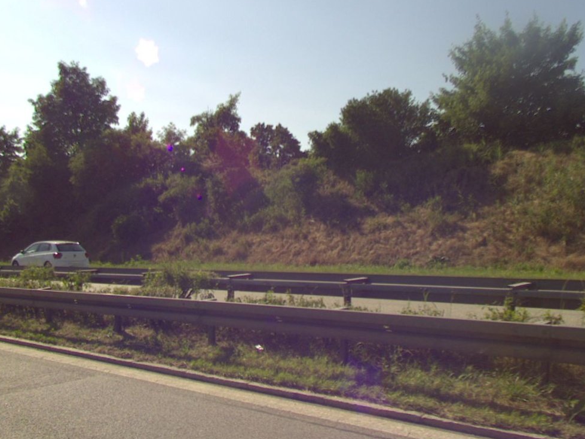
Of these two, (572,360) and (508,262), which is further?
(508,262)

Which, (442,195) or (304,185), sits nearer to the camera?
(442,195)

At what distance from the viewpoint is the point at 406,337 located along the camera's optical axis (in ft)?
18.8

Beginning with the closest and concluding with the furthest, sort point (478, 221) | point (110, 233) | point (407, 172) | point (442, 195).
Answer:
point (478, 221), point (442, 195), point (407, 172), point (110, 233)

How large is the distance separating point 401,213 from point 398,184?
91.0 inches

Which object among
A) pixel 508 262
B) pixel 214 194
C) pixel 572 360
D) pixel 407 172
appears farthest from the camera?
pixel 214 194

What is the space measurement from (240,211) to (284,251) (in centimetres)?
544

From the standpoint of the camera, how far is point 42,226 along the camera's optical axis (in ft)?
148

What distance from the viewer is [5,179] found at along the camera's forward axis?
54160 millimetres

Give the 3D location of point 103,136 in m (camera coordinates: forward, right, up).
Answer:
(51.42, -16.66, 7.13)

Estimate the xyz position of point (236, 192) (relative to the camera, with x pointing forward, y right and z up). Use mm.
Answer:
(35966, -3431, 1586)

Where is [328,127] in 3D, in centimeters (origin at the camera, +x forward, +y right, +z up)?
(3406, 191, 499)

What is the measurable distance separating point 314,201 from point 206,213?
7767 mm

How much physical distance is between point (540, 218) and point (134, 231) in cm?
2365

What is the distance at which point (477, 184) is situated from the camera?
28.5 m

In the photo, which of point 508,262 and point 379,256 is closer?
point 508,262

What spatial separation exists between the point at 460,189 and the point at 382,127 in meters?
5.71

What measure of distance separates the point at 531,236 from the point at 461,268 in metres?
2.93

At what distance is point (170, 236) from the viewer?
1419 inches

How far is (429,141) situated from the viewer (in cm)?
3389

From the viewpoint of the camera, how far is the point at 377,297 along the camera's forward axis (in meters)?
7.81

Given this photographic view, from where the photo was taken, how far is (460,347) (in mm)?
5435

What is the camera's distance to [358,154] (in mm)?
32483
